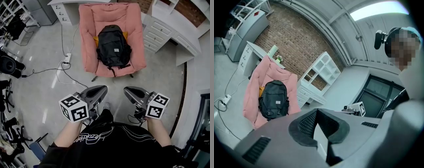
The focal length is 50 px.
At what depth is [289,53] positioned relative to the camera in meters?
1.233

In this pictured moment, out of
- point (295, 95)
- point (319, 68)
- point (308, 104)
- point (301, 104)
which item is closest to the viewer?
point (295, 95)

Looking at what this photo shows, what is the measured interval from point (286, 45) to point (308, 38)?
2.440 ft

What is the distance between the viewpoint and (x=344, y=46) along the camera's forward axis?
5.115 feet

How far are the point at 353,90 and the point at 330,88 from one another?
91.0 centimetres

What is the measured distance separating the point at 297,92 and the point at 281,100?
652 mm

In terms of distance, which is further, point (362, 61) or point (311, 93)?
point (362, 61)

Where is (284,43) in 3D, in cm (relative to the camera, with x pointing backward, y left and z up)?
(-106.4, 101.6, 122.4)

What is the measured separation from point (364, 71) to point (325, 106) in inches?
76.21

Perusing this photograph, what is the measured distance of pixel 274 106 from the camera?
388 mm

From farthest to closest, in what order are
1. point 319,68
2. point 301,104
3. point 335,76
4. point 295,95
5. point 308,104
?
point 308,104 → point 335,76 → point 319,68 → point 301,104 → point 295,95

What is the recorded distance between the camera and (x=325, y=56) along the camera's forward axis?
1413 millimetres

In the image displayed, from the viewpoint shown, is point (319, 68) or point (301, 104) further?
point (319, 68)

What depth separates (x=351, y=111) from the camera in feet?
0.566

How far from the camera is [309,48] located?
1.410m

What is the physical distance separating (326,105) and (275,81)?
1.688 metres

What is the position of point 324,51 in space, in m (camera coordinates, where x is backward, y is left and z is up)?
(-1.628, -0.214, 1.206)

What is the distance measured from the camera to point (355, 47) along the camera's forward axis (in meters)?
1.365

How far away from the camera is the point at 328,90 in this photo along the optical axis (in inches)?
82.82

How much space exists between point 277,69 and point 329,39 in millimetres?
1974

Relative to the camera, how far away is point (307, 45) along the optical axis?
1.349 meters

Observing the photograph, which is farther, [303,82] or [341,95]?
[341,95]

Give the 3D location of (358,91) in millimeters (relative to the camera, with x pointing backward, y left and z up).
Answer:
(-1304, -1228, -238)
